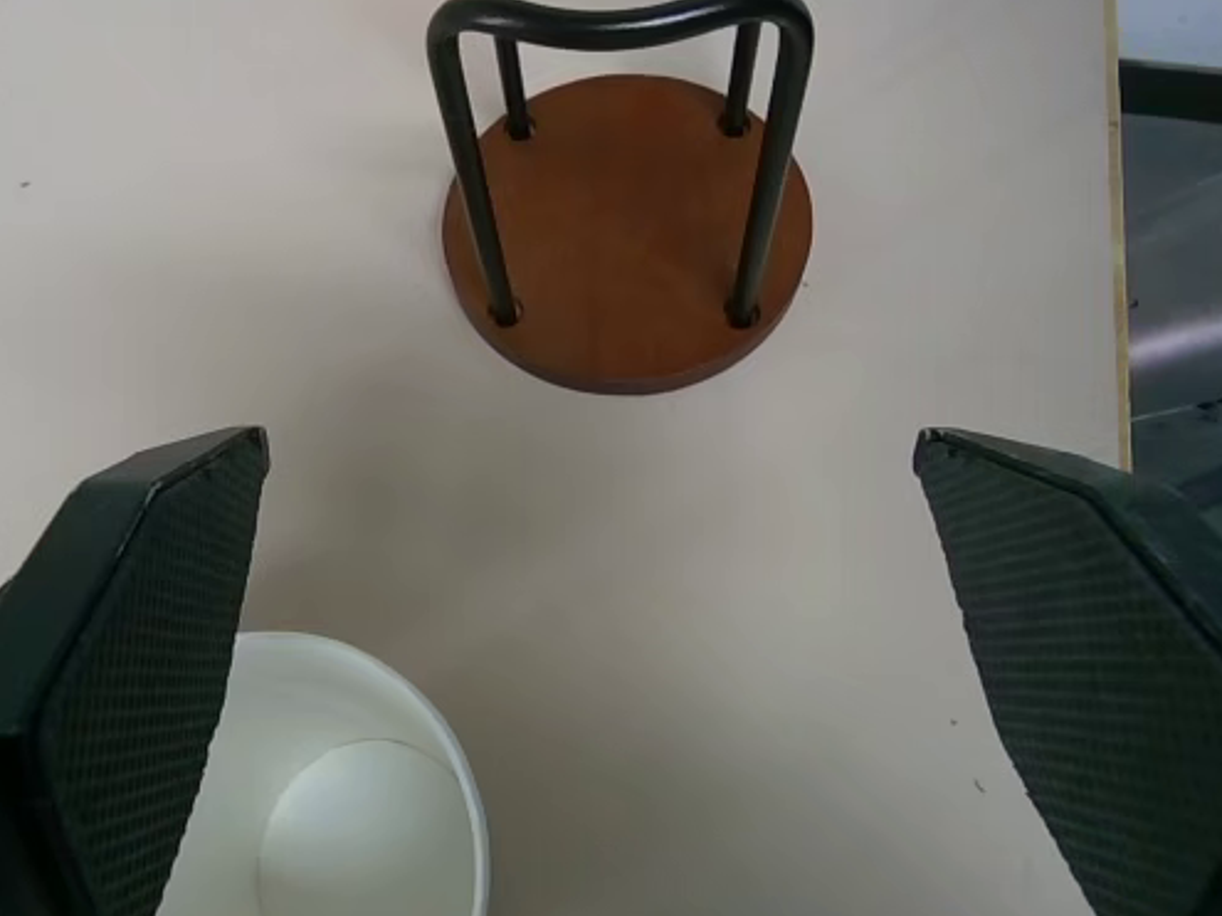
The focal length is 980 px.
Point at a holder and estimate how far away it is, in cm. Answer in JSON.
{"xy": [615, 198], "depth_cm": 27.5}
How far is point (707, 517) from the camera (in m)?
0.250
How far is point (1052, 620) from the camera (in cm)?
8.0
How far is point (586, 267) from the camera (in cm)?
26.8
